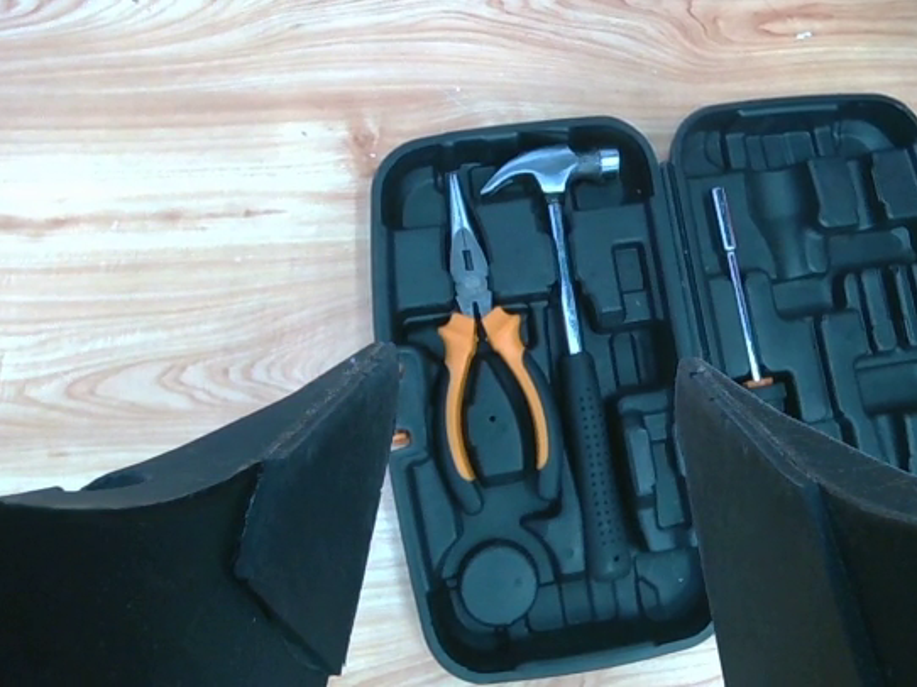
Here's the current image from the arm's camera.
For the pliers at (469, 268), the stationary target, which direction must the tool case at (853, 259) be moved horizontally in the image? Left
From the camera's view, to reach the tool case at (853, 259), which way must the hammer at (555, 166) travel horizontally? Right
